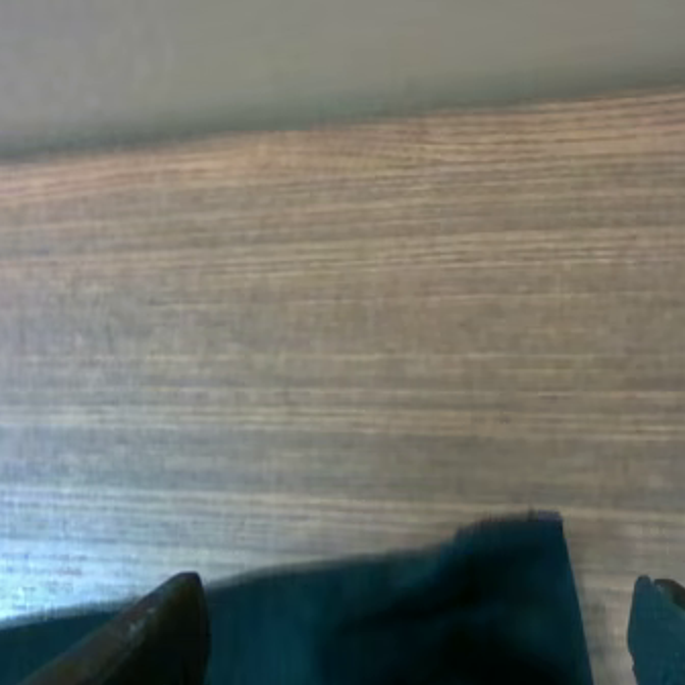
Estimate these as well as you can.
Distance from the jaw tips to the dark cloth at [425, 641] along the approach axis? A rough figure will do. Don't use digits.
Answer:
Two centimetres.
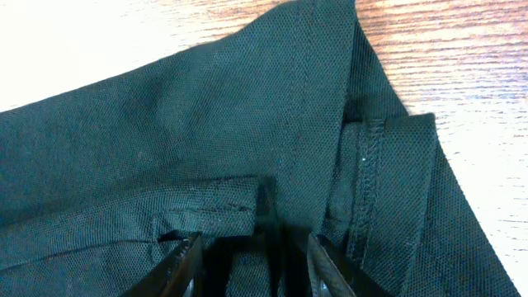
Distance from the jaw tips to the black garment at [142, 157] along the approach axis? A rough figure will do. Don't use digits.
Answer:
Four centimetres.
